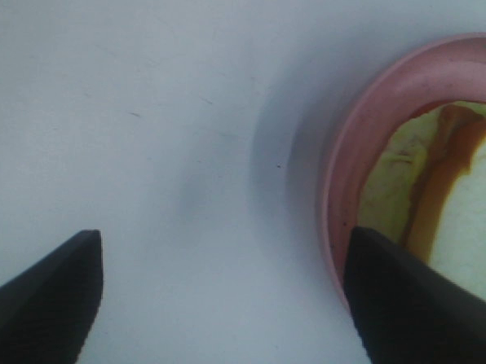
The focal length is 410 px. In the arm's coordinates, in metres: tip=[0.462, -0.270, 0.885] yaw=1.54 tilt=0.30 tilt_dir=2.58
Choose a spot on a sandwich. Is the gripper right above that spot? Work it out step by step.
Sandwich: at (462, 217)
Going straight down, the gripper lands at: (186, 179)
Offset right in the picture ≈ 0.145 m
Offset up in the picture ≈ -0.014 m
Picture right, in the arm's axes = (cos(yaw), sin(yaw)) = (cos(1.54), sin(1.54)) = (0.031, 1.000)
Picture up, in the arm's axes = (-sin(yaw), cos(yaw)) = (-1.000, 0.031)
Move = offset right · picture right + offset up · picture up = 0.145 · (0.031, 1.000) + (-0.014) · (-1.000, 0.031) = (0.018, 0.145) m
New position = tip + move = (0.462, -0.270) + (0.018, 0.145) = (0.480, -0.125) m
Distance to move = √(0.018² + 0.145²) = 0.146 m
Lined up (within 0.02 m)? 0.146 ≥ 0.02, so no
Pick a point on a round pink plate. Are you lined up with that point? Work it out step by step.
Round pink plate: at (354, 140)
Going straight down, the gripper lands at: (186, 179)
Offset right in the picture ≈ 0.102 m
Offset up in the picture ≈ 0.025 m
Picture right, in the arm's axes = (cos(yaw), sin(yaw)) = (cos(1.54), sin(1.54)) = (0.031, 1.000)
Picture up, in the arm's axes = (-sin(yaw), cos(yaw)) = (-1.000, 0.031)
Move = offset right · picture right + offset up · picture up = 0.102 · (0.031, 1.000) + 0.025 · (-1.000, 0.031) = (-0.022, 0.103) m
New position = tip + move = (0.462, -0.270) + (-0.022, 0.103) = (0.440, -0.167) m
Distance to move = √((-0.022)² + 0.103²) = 0.105 m
Lined up (within 0.02 m)? 0.105 ≥ 0.02, so no
